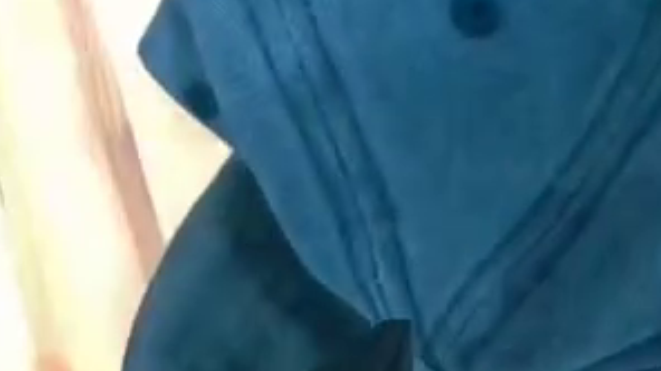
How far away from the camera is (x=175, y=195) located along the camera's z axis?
0.232 metres

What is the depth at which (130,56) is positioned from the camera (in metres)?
0.239

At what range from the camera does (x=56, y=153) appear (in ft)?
0.845

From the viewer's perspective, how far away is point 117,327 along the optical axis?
0.247 metres
